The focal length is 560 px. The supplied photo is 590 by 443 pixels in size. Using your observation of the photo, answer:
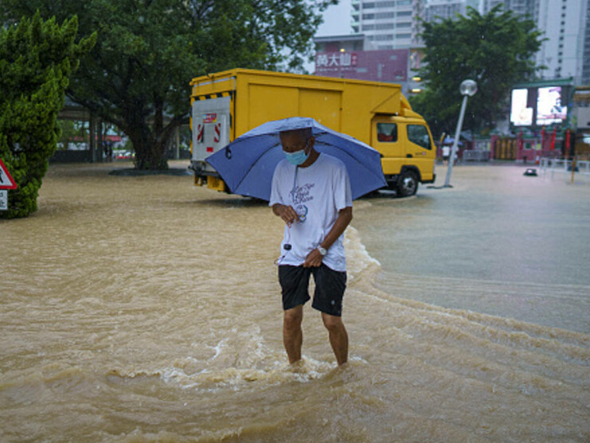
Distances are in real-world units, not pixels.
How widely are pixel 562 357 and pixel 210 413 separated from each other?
2692 mm

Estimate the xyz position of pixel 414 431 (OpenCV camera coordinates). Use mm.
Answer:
(653, 1154, 3155)

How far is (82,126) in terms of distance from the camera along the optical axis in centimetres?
4351

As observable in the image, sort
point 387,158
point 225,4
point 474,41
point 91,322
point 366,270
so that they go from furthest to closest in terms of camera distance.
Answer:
point 474,41
point 225,4
point 387,158
point 366,270
point 91,322

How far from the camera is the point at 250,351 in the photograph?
4294 mm

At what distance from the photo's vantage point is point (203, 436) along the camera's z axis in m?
3.00

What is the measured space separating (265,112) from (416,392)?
10.4 metres

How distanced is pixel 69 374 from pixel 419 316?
10.1 ft

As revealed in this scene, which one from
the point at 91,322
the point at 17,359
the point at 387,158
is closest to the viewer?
the point at 17,359

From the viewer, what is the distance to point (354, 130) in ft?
48.7

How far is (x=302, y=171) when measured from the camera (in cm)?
355

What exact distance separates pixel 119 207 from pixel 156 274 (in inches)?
267

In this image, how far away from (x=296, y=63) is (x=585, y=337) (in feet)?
84.3

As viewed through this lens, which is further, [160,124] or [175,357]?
[160,124]

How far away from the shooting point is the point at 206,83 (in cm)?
1420

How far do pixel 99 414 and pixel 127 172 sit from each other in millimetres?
23469

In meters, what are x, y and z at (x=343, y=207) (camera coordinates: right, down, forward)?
(0.29, -0.08, 3.46)

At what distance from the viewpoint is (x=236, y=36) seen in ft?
80.5

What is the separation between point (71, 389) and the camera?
3526 mm

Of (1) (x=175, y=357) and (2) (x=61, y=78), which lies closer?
(1) (x=175, y=357)

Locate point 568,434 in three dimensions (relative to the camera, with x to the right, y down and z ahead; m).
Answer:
(1.48, 1.15, 3.16)

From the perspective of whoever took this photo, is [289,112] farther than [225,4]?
No

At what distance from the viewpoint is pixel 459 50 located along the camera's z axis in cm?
5064
